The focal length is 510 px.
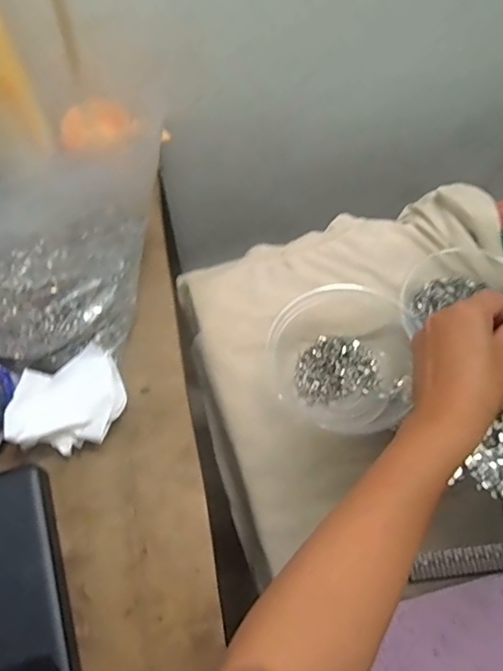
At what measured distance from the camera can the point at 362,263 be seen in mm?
532

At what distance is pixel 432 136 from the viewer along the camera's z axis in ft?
2.708

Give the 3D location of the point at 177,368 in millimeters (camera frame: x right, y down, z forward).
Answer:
(-64, 28, 443)

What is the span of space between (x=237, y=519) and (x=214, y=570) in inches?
4.16

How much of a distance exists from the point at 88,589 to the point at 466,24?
0.756 metres

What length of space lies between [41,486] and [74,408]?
6.3cm

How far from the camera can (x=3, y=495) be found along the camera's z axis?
38.2 cm

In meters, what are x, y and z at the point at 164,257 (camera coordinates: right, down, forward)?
(-0.084, -0.076, 0.497)

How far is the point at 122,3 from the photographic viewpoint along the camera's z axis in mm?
471

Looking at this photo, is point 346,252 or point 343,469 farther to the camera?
point 346,252

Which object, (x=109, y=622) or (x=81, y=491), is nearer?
(x=109, y=622)

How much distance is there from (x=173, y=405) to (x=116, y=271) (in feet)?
0.402

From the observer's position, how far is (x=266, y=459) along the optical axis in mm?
442

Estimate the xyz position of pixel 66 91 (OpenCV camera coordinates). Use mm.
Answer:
(-171, -226, 474)

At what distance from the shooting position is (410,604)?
1.292 feet

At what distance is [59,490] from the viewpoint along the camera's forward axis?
0.401m

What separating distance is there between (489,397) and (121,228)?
323 mm

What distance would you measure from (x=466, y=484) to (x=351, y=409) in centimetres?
11.1

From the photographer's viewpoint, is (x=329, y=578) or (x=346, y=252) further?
(x=346, y=252)

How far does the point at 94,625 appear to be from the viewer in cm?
36.2

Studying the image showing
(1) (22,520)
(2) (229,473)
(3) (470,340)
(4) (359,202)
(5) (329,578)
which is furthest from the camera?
(4) (359,202)

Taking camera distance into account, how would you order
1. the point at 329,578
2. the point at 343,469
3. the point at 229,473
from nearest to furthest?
the point at 329,578 → the point at 343,469 → the point at 229,473

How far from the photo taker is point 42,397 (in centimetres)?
39.3
